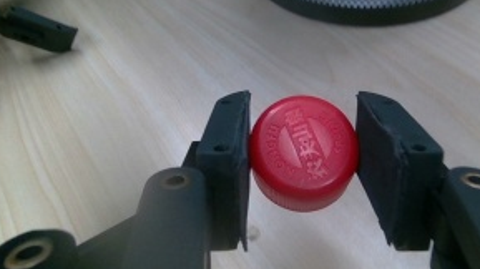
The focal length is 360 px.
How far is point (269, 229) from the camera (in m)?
0.16
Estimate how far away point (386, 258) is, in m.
0.15
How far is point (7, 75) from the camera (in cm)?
25.0
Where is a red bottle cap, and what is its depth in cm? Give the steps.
Location: (304, 151)
Edge pixels: (303, 95), (303, 211)
Apparent size = 211 - 95 = 116 px
True size ≈ 3.0 cm
Depth = focal length · true size / apparent size = 360 · 3.0 / 116 = 9.3 cm
